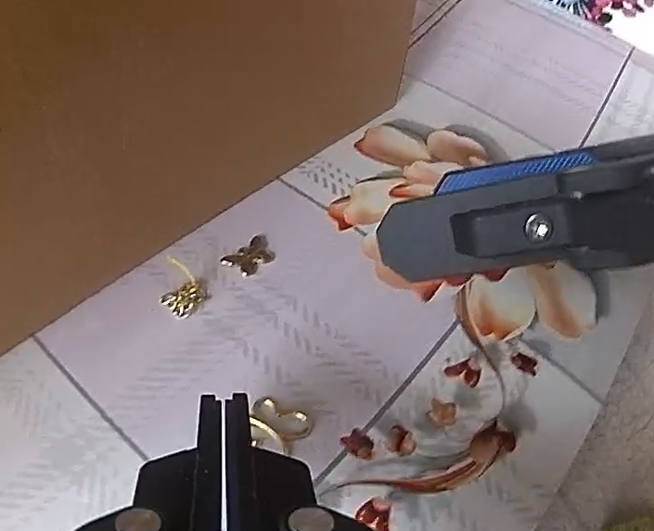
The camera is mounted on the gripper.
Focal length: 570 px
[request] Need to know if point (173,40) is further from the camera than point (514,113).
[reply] No.
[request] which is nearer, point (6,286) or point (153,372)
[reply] Point (6,286).
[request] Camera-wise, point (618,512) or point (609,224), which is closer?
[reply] Point (609,224).
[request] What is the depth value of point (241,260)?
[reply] Roughly 174 mm.
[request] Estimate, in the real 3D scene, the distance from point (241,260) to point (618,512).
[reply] Roughly 184 mm.
